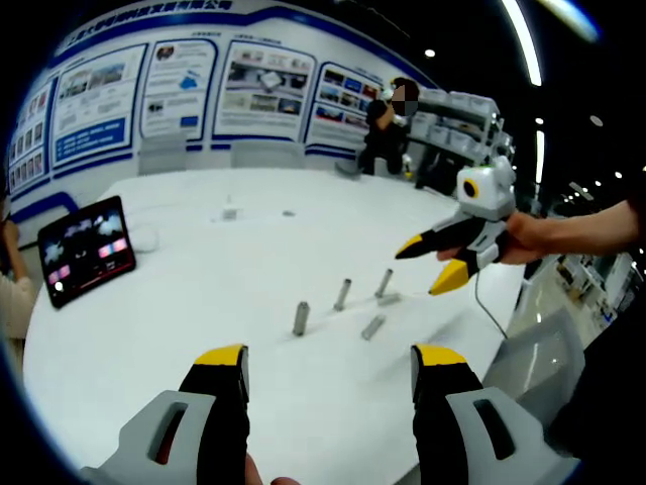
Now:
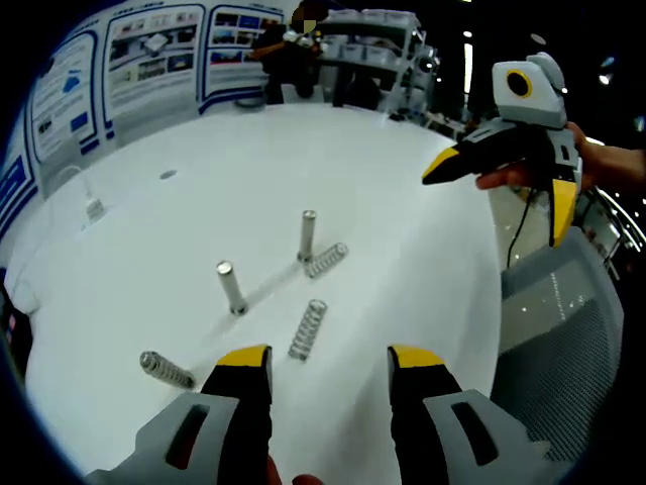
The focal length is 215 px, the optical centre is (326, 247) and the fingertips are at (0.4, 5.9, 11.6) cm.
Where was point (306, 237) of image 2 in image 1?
[383, 284]
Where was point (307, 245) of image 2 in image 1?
[382, 288]
